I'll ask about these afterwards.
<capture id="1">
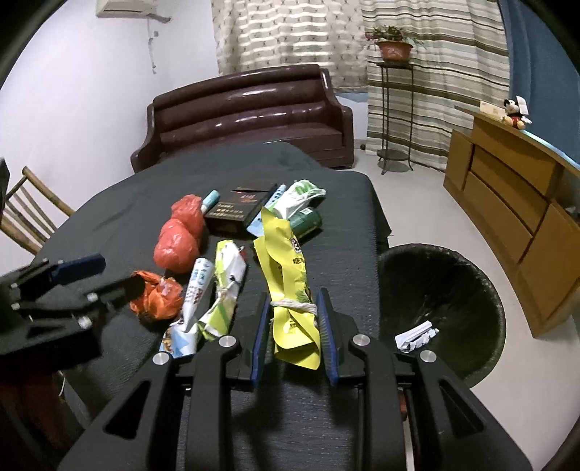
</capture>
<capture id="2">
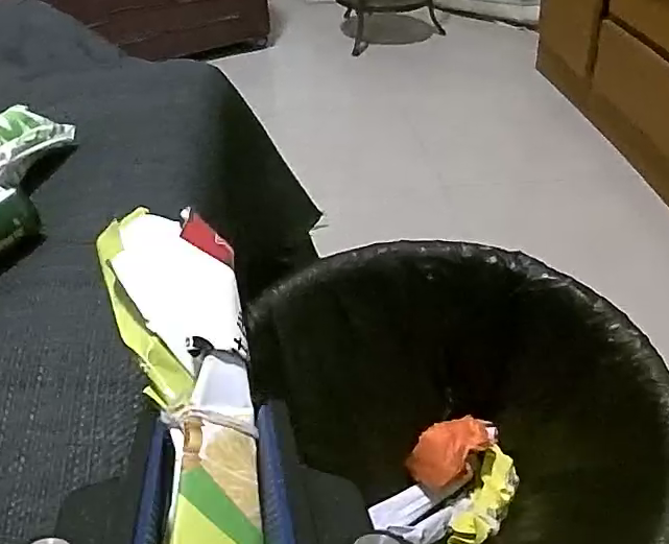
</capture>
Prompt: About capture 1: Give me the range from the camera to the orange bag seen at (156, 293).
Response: approx. 0.5 ft

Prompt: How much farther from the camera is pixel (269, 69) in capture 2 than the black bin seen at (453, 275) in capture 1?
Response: 4.4 ft

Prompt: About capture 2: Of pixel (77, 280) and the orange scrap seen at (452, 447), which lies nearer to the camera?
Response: pixel (77, 280)

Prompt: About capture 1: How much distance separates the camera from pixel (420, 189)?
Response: approx. 4.5 ft

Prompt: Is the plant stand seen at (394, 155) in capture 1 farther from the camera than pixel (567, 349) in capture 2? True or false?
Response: true

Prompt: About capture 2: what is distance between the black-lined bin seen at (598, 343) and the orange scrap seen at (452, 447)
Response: approx. 0.3 ft

